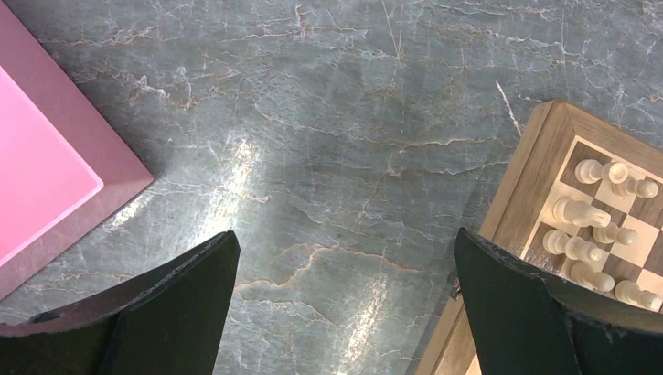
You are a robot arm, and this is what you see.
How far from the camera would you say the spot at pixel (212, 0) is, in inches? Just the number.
10.4

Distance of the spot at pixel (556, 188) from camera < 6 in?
No

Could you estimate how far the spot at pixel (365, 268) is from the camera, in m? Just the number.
0.285

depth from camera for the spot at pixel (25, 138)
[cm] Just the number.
25.8

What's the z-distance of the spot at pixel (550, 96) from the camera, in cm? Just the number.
28.7

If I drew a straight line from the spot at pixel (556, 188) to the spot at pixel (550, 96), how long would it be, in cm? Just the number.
7.3

